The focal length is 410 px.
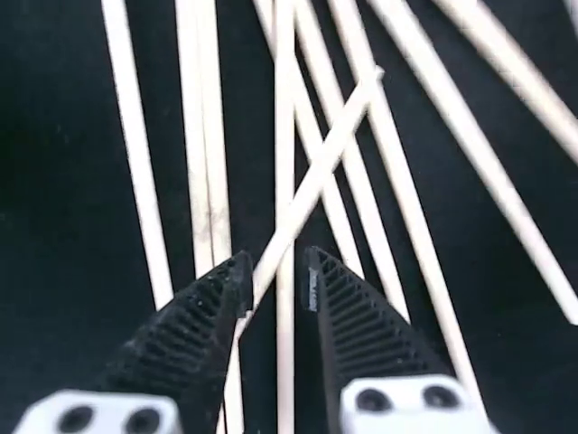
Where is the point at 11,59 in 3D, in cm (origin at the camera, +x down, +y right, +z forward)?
(-4.7, -8.5, 12.0)

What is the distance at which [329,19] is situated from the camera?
0.126 metres

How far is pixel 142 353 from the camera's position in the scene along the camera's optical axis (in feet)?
0.288

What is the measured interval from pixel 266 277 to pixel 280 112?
0.055 meters

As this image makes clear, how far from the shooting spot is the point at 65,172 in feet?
0.416

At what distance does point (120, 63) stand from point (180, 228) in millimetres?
53

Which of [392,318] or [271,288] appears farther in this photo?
[271,288]

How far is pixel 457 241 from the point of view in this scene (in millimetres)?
142

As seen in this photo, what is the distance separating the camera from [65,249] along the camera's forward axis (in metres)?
0.131

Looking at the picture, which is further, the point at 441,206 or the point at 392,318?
the point at 441,206

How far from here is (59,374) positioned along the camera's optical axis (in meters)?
0.140

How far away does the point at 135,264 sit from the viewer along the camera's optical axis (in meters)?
0.135

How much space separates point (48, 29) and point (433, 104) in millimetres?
120

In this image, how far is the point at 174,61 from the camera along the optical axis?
0.124 meters

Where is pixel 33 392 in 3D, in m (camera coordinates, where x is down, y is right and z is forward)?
(0.061, -0.092, 0.141)

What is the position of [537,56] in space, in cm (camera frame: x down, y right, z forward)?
(-5.2, 7.7, 13.2)

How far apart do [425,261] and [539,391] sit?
0.071 m

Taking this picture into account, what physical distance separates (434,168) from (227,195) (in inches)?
2.74

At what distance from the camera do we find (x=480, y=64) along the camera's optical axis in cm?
13.2

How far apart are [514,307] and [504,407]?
0.040 m
